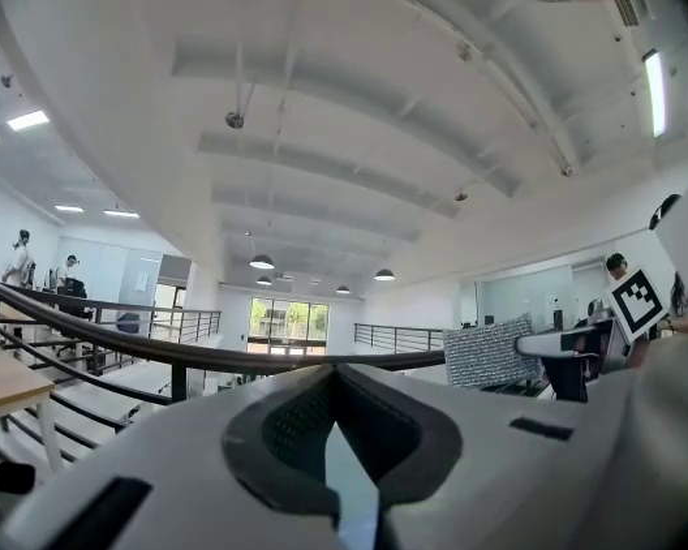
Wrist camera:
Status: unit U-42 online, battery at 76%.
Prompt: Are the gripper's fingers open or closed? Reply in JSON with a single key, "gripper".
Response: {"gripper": "closed"}

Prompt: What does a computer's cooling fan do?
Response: It moves air over the hot parts to keep them from overheating.

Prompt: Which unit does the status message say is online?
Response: The unit that is online is U-42.

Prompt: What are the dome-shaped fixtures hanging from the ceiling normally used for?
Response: Lighting the room

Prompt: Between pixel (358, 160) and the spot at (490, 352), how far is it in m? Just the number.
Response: 3.56

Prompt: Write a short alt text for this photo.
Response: Wrist-camera view of a bright white office

